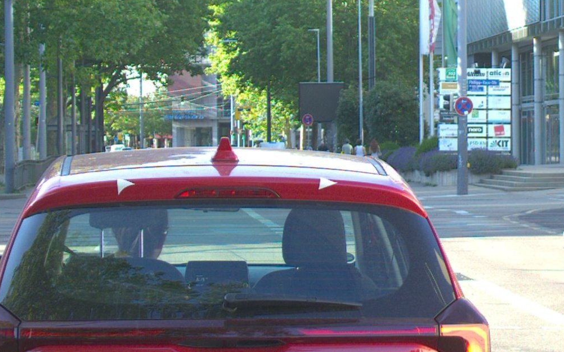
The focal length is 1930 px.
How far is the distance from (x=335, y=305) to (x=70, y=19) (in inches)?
2347

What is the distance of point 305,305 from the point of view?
5.15 m

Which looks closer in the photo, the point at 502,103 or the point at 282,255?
the point at 282,255

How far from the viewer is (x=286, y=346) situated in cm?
510

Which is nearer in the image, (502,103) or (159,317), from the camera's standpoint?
(159,317)

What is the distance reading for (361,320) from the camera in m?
5.16

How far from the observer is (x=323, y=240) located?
18.7 feet

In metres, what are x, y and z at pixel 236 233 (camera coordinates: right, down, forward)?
(-0.12, 0.16, 5.27)

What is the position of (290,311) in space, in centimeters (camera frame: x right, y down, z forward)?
(2, 36, 510)

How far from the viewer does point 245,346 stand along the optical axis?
515cm

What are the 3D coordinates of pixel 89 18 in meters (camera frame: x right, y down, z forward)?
(-6.35, -5.19, 64.00)

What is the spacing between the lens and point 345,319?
5141 mm

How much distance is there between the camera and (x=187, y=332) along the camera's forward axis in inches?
200

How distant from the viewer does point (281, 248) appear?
528 cm

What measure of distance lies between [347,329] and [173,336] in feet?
1.51

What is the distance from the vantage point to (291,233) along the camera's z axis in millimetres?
5197

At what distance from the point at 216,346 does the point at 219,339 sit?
0.8 inches

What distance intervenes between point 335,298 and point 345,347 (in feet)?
0.50

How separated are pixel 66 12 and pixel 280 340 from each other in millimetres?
60311

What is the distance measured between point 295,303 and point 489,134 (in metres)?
63.3
